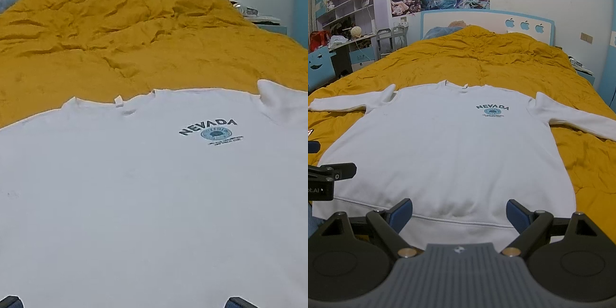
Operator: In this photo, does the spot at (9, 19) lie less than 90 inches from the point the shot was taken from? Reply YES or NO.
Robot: YES.
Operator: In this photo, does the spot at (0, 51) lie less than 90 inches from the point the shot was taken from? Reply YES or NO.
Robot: YES.
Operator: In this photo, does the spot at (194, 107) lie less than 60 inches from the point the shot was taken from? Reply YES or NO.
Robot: YES.
